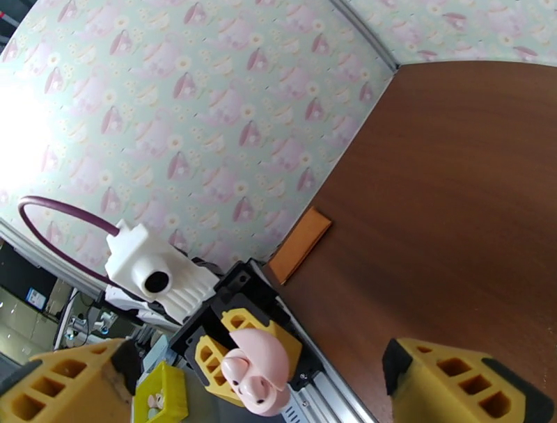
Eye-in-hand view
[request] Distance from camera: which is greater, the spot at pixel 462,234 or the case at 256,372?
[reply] the spot at pixel 462,234
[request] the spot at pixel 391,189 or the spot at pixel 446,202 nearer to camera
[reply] the spot at pixel 446,202
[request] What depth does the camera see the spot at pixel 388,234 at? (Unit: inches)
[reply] 18.9 inches
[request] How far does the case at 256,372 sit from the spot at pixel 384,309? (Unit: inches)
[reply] 13.1 inches
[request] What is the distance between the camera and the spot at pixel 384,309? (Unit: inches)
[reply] 15.9 inches
